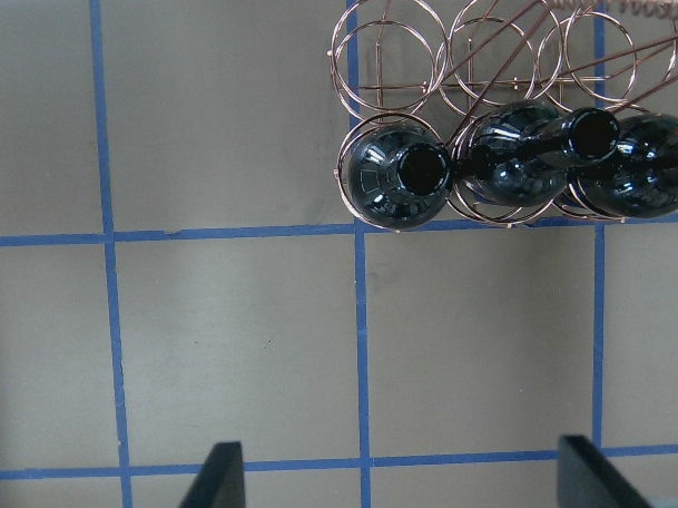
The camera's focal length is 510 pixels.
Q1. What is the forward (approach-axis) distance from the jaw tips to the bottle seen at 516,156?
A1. 16.8 cm

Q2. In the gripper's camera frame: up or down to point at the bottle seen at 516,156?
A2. up

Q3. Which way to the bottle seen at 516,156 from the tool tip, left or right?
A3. right

